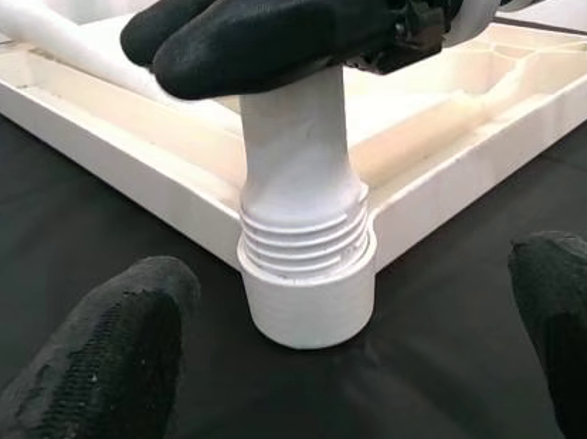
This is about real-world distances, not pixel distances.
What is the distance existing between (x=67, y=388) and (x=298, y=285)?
0.149m

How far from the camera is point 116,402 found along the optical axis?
0.068 metres

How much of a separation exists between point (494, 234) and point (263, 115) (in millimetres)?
165

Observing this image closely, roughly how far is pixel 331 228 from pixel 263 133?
0.042 m

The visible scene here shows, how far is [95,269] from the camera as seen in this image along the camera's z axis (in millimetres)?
292

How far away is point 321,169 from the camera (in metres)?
0.198

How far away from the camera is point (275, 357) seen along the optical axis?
0.240m

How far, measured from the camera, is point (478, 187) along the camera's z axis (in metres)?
0.314

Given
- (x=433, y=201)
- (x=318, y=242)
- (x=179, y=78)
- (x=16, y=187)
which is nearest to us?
(x=179, y=78)

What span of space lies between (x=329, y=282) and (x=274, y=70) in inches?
3.50

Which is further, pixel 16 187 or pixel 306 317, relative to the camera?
pixel 16 187

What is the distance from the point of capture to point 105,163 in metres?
0.351

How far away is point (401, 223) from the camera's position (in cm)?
26.5

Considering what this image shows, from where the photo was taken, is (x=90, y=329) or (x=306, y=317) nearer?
(x=90, y=329)

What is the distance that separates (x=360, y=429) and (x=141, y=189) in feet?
0.598

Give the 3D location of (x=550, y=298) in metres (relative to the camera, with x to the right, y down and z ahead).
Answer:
(0.038, 0.012, 0.084)

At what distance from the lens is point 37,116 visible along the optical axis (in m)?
0.415

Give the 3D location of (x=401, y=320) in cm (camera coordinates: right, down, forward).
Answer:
(4.7, 4.4, 25.0)

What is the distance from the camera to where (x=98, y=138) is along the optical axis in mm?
342

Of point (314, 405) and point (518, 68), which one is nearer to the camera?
point (314, 405)

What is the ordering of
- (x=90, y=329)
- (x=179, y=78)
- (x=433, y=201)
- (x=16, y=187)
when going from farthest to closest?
(x=16, y=187), (x=433, y=201), (x=179, y=78), (x=90, y=329)

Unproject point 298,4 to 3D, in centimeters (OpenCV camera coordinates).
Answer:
(0.1, -5.5, 14.7)

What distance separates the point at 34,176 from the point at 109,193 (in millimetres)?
68
